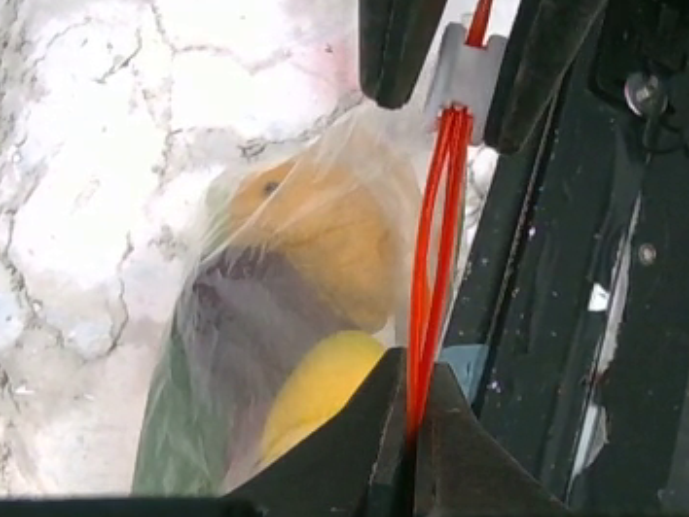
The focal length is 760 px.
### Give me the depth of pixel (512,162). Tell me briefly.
Pixel (512,162) has a depth from the camera of 42 cm.

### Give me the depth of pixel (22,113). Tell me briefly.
Pixel (22,113) has a depth from the camera of 36 cm.

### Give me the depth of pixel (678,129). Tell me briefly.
Pixel (678,129) has a depth from the camera of 45 cm.

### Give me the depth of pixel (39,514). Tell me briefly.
Pixel (39,514) has a depth from the camera of 3 cm.

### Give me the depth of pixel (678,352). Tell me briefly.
Pixel (678,352) has a depth from the camera of 43 cm.

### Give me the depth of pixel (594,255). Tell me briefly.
Pixel (594,255) has a depth from the camera of 42 cm.

